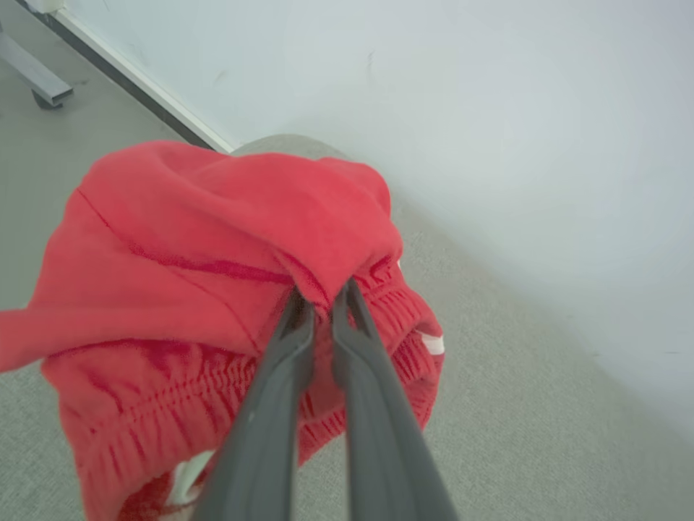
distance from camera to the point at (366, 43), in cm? ~40.1 cm
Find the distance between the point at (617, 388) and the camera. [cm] ~42.3 cm
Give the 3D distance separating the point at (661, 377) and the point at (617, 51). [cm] ~49.9 cm
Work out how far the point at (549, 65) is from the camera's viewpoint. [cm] ~36.0 cm
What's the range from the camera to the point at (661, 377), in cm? ~55.9 cm
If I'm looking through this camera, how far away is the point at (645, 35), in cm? ~32.2 cm
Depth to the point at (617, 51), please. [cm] ~33.6 cm
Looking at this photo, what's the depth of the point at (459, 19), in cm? ~36.0 cm
